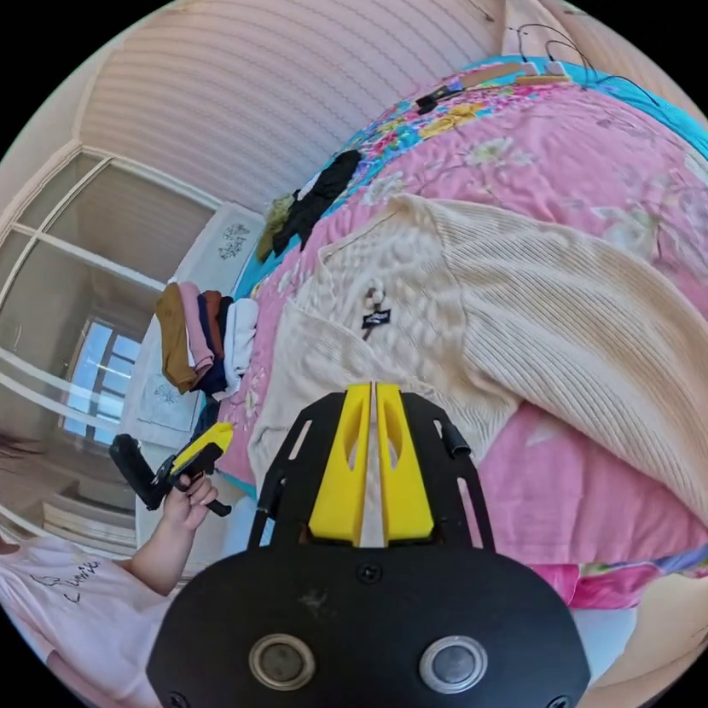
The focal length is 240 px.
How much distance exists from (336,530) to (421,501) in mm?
26

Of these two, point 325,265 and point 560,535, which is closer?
point 560,535

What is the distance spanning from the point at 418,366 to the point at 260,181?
6.992ft

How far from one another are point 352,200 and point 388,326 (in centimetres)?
54.2

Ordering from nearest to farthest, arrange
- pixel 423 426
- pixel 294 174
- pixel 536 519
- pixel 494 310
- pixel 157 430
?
pixel 423 426
pixel 536 519
pixel 494 310
pixel 157 430
pixel 294 174

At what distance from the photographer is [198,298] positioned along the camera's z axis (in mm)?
772

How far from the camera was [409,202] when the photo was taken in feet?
1.27

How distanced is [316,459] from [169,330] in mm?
896

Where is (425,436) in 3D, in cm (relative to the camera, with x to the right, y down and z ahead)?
(2.6, 3.0, 8.1)

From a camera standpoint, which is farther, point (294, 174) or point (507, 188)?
point (294, 174)

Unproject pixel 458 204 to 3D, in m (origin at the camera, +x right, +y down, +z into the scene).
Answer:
(0.157, -0.240, 0.319)

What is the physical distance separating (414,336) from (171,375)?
84.7 cm

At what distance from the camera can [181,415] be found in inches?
48.75

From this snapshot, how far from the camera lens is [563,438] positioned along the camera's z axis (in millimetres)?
133

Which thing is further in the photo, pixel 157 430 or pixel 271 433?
pixel 157 430

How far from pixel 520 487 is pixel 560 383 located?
0.292ft

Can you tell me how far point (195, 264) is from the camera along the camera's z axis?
1520 mm

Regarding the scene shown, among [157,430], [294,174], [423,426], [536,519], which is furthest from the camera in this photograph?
[294,174]

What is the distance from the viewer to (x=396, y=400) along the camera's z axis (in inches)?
4.02

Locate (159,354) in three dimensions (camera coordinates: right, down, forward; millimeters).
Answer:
(-1209, -37, 1232)

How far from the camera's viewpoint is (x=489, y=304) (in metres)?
0.21

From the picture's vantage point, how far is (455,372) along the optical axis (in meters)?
0.22

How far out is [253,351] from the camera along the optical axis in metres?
0.81
